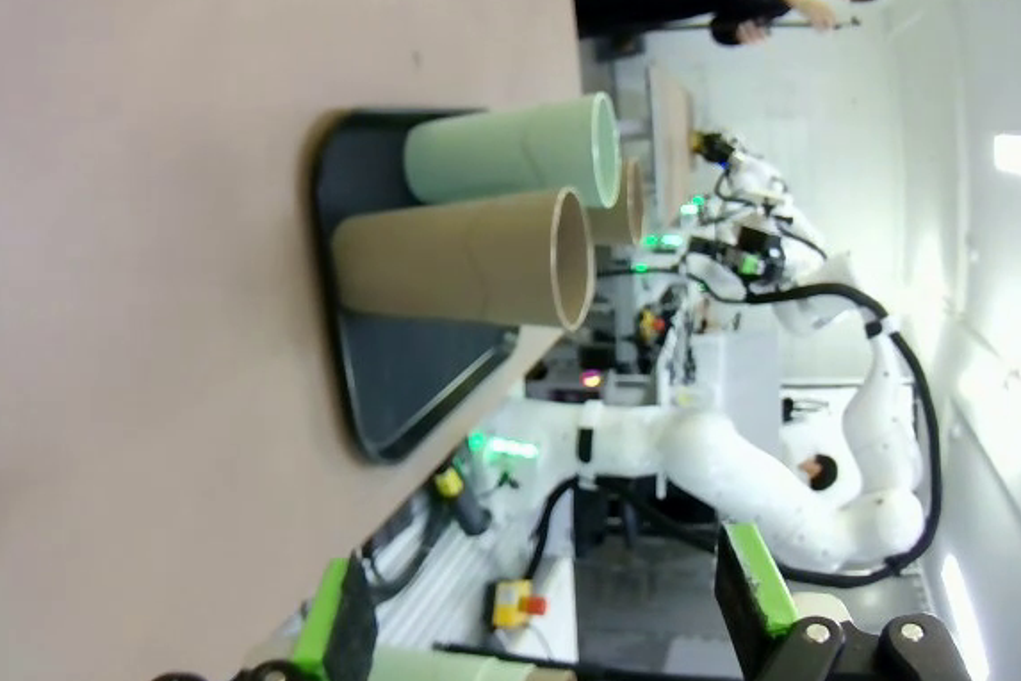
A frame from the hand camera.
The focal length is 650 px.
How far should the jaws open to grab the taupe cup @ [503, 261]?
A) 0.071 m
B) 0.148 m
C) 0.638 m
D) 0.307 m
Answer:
A
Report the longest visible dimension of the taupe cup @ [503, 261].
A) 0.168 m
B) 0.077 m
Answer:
A
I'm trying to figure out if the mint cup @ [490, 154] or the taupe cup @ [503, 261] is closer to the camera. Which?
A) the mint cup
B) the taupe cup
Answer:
B
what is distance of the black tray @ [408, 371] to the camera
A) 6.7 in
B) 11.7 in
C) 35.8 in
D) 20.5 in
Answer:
D
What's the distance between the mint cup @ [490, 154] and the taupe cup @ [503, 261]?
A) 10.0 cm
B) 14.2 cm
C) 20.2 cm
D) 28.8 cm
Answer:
B
